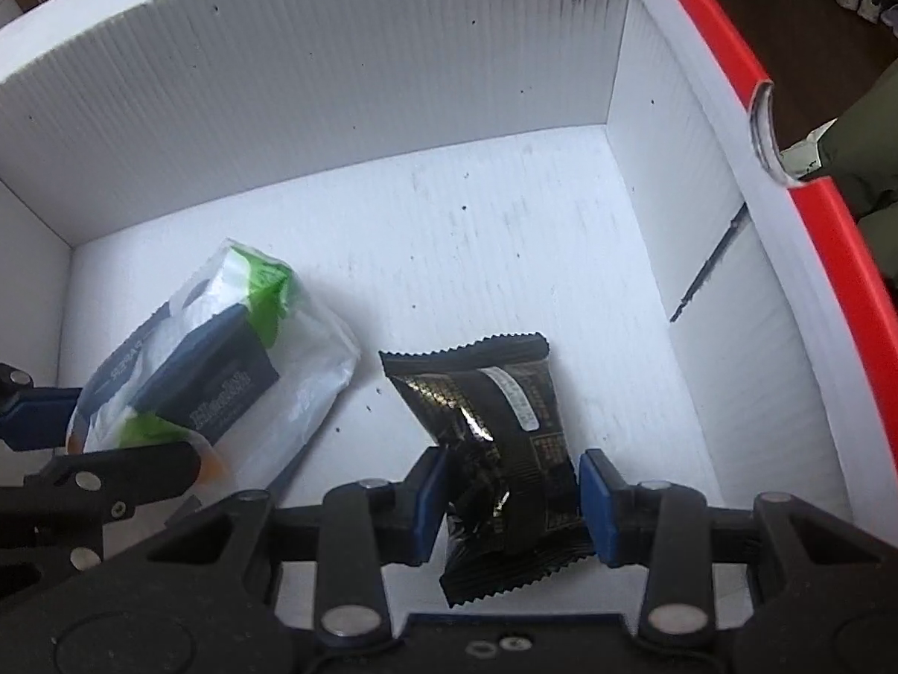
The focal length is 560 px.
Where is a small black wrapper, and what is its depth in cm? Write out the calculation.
Position in the image: (485, 399)
Endpoints: (463, 347), (526, 584)
Size in pixels = sqrt((526 - 463)^2 + (584 - 347)^2) = 245 px
True size ≈ 6.7 cm
Depth = focal length * true size / size in pixels = 560 * 6.7 / 245 = 15.3 cm
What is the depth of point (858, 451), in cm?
9.5
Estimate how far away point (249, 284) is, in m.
0.15
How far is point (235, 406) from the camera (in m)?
0.16
